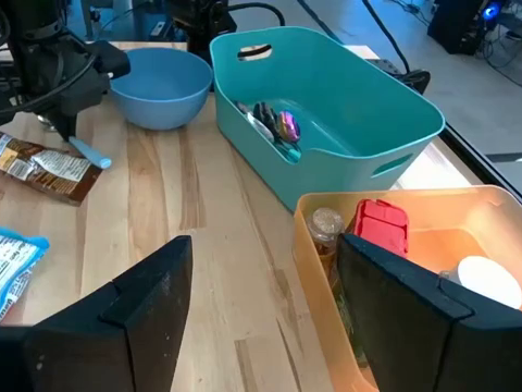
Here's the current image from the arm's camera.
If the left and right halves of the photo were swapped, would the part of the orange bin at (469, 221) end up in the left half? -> Yes
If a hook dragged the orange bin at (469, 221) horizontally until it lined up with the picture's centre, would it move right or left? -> Left
